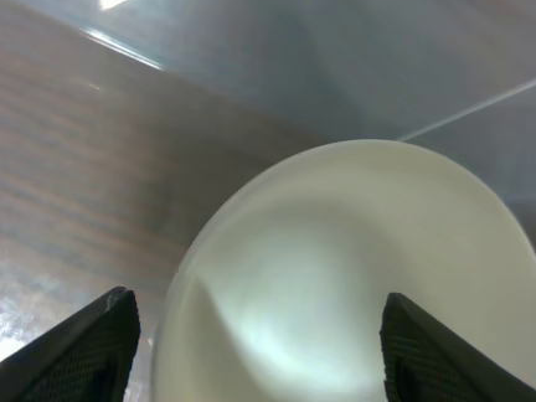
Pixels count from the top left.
Laterally, the white bowl located at <366, 221> lies away from the gripper tips by 4.1 cm right.
The forward distance from the fingertips along the approach axis to the white bowl located at <366, 221> is 5.7 cm.
